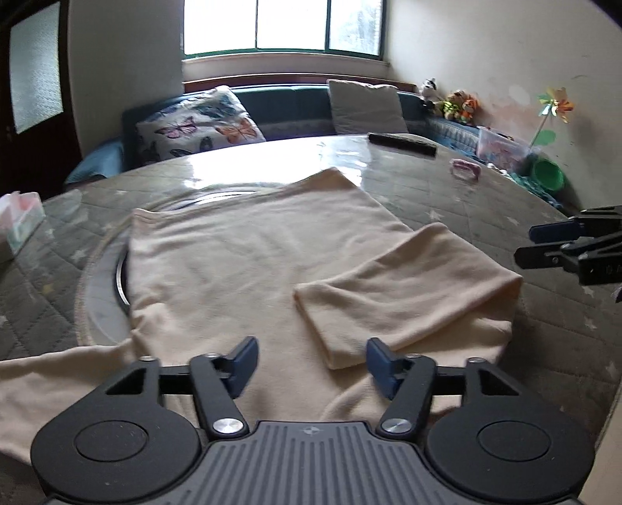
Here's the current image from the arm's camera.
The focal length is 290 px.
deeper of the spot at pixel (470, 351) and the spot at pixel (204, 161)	The spot at pixel (204, 161)
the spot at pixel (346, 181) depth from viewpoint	371 mm
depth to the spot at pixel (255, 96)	1589 mm
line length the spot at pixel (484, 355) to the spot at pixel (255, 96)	1923 mm
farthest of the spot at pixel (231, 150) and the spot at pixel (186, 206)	The spot at pixel (231, 150)
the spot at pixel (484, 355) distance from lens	170 mm
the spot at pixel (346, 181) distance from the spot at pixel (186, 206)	214 mm
